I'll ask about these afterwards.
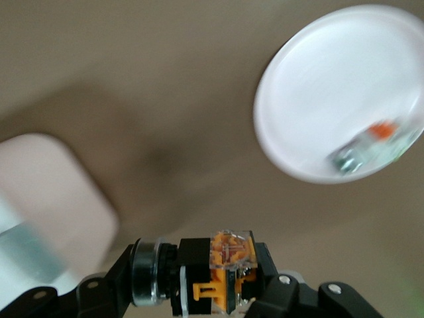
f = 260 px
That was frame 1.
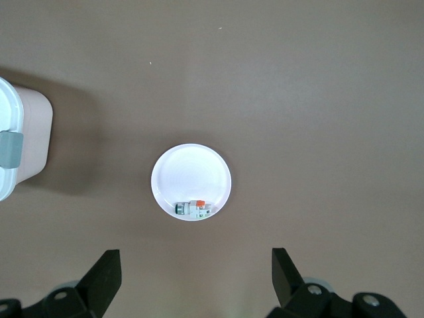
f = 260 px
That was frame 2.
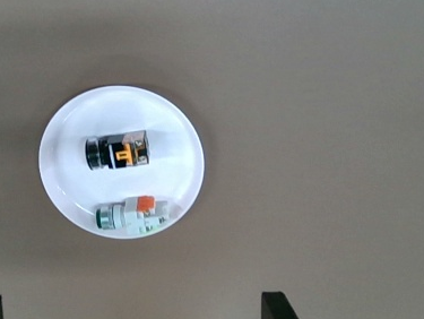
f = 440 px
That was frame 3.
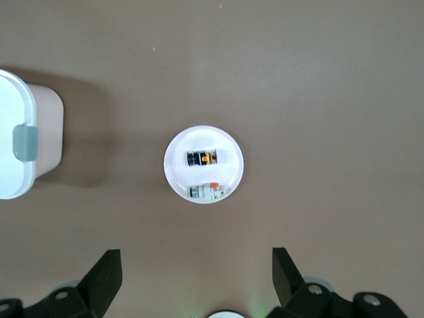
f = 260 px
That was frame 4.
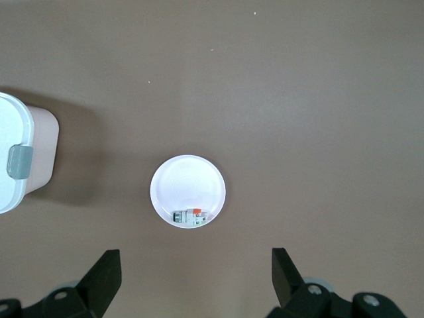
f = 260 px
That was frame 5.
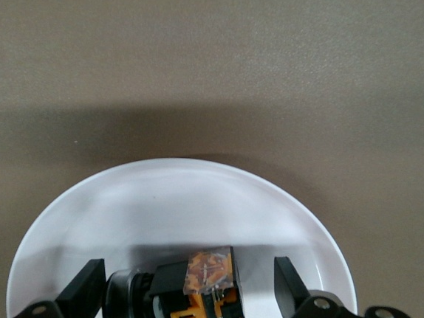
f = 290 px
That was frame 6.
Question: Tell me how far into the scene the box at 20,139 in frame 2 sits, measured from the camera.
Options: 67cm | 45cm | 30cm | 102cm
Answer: 45cm

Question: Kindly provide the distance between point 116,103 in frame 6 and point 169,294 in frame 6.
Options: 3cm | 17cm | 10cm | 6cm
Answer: 10cm

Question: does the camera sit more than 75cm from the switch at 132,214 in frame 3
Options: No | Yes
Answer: No

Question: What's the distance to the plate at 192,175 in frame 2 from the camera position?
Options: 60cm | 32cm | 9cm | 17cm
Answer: 60cm

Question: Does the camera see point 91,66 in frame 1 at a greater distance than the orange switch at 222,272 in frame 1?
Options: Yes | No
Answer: Yes

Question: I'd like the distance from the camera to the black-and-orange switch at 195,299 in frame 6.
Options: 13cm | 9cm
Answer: 13cm

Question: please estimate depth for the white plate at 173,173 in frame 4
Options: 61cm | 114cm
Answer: 61cm

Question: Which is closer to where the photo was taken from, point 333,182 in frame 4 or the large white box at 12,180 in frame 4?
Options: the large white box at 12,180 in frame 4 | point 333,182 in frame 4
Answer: the large white box at 12,180 in frame 4

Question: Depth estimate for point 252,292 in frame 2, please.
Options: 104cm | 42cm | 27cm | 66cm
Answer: 66cm

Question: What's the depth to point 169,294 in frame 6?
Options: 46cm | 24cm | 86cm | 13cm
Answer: 13cm

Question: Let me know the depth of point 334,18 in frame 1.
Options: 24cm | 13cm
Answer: 24cm

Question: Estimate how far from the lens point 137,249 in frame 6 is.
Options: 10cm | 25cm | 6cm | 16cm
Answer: 16cm

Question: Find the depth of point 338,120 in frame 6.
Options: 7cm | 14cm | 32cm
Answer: 14cm

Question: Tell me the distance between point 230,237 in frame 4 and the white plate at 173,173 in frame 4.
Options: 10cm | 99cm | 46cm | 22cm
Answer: 22cm

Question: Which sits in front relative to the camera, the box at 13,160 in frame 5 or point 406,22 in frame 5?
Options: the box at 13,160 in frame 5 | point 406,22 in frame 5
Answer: the box at 13,160 in frame 5

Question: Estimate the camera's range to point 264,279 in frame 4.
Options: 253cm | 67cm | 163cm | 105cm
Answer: 67cm

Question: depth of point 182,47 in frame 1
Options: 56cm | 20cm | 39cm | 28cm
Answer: 28cm

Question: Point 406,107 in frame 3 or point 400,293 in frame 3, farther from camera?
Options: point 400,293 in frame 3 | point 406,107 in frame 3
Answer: point 400,293 in frame 3

